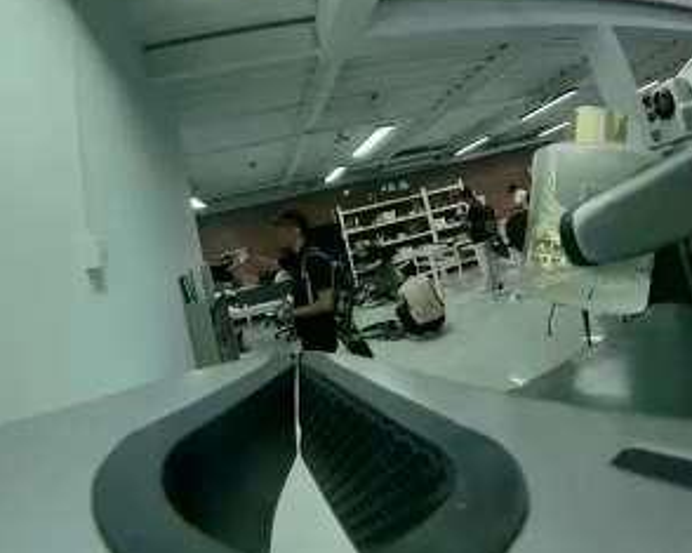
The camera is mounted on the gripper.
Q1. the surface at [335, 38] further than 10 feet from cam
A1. No.

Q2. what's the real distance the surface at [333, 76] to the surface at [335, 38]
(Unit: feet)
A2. It's about 2.0 feet.

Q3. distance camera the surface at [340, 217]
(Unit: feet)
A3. Somewhere near 15.0 feet.

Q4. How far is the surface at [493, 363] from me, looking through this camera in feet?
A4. Close to 10.1 feet.

